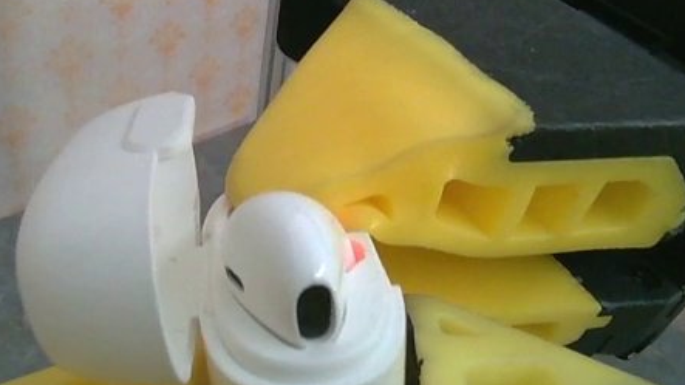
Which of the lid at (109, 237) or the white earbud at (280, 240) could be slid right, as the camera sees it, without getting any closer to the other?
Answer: the white earbud
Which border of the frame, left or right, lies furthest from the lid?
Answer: right
